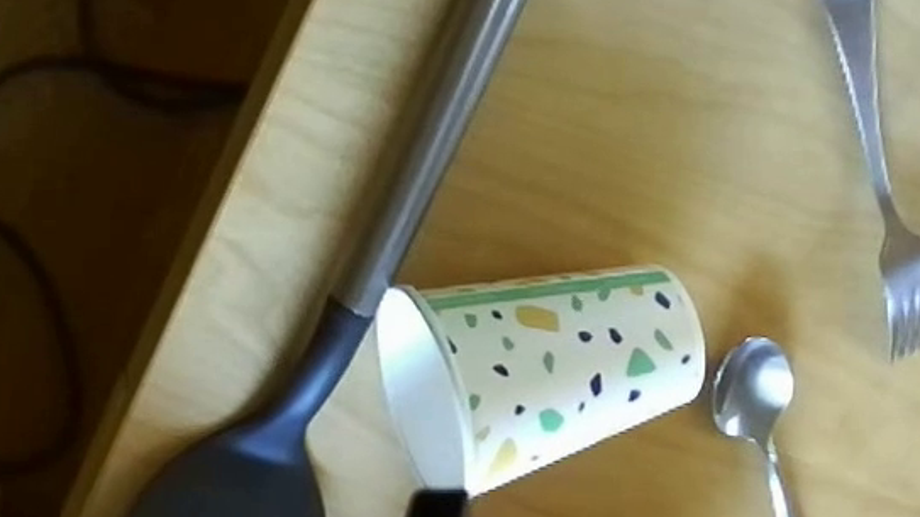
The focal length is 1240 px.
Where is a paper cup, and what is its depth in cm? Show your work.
Location: (537, 363)
Opposite edges: (535, 278), (550, 461)
Size in the image = √((550 - 535)² + (461 - 278)²) = 184 px
Real size ≈ 6.9 cm
Distance = focal length × real size / size in the image = 1240 × 6.9 / 184 = 46.5 cm
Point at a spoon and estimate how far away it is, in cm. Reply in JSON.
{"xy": [754, 383], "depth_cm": 54.8}
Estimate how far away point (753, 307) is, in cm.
55.8
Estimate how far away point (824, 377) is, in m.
0.588
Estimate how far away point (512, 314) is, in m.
0.453
